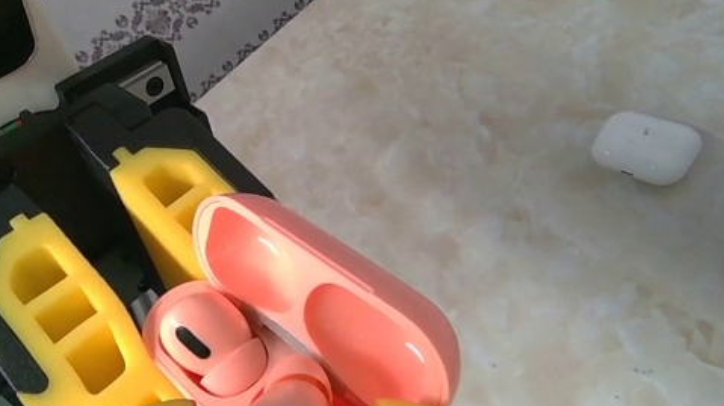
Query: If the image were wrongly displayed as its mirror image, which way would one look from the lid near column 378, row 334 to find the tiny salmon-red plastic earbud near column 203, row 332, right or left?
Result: Right.
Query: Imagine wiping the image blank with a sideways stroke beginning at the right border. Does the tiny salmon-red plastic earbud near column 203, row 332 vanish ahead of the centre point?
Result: No.
